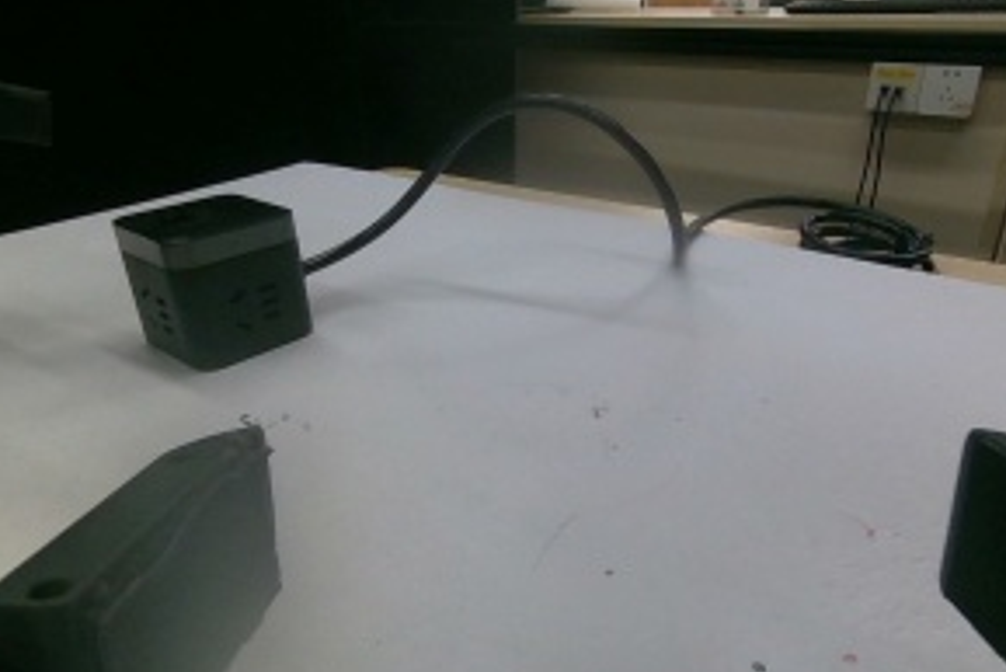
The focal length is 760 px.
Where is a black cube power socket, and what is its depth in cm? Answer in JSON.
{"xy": [210, 248], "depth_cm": 29.8}
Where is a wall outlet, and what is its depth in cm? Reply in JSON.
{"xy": [948, 81], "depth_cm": 123.4}
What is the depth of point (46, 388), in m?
0.309
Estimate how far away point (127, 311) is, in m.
0.380
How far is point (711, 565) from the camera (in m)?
0.206
